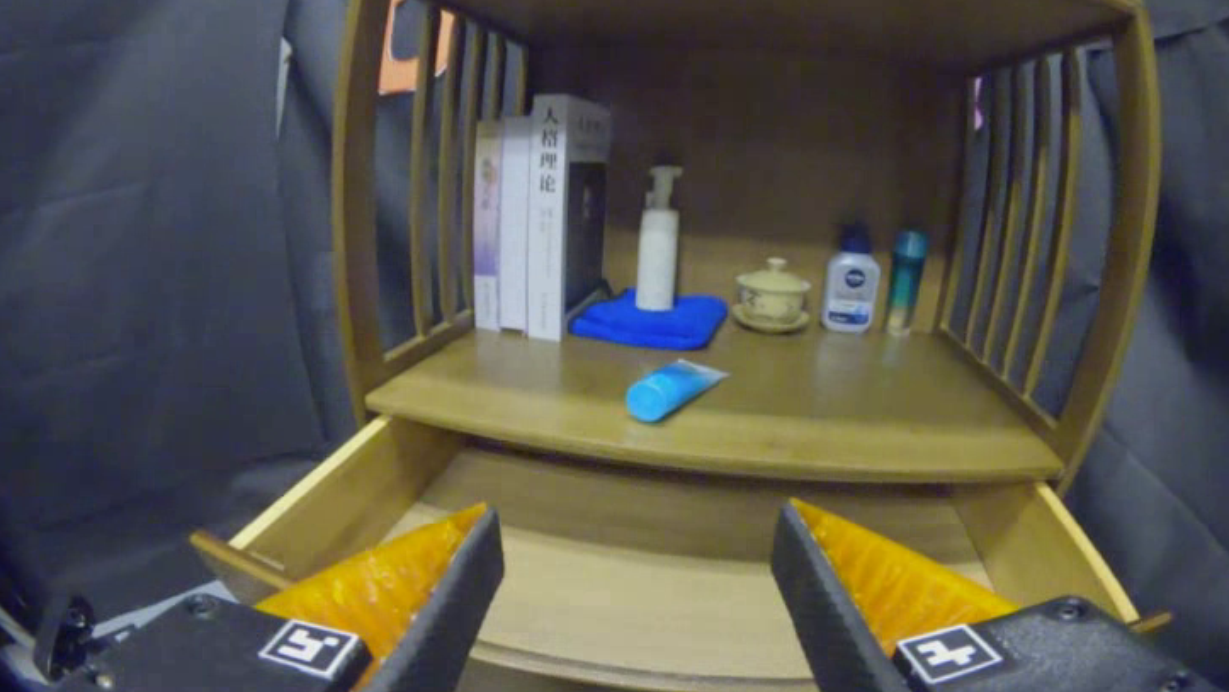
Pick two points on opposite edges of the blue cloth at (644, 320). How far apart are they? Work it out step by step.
Physical size ~ 14.2 cm
Edges: (581, 316), (720, 325)
Size in the image = sqrt((720 - 581)**2 + (325 - 316)**2) = 139 px
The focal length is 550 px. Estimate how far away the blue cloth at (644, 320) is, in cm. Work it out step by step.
Depth = focal length * physical size / size in the image = 550 * 14.2 / 139 = 56.2 cm
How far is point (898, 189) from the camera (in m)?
0.585
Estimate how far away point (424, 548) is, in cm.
11.1
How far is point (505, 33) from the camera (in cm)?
51.6
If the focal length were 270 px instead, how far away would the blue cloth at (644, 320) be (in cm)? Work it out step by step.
Depth = focal length * physical size / size in the image = 270 * 14.2 / 139 = 27.6 cm
